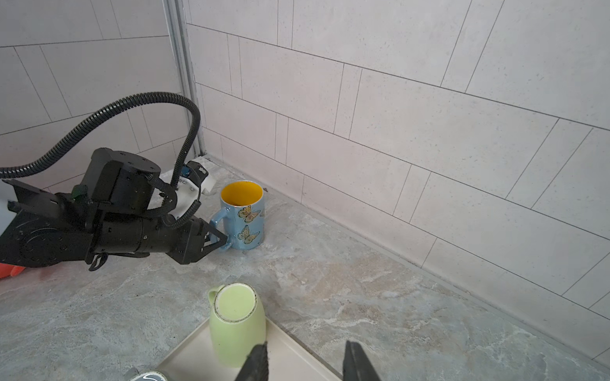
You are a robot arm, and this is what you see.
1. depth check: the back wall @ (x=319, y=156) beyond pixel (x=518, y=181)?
Yep
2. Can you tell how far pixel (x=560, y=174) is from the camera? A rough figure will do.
Approximately 39 centimetres
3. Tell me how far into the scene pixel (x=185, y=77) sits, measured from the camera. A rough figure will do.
Approximately 75 centimetres
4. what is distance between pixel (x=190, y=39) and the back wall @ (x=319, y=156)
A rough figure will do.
Approximately 45 centimetres
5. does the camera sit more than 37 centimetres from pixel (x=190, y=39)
Yep
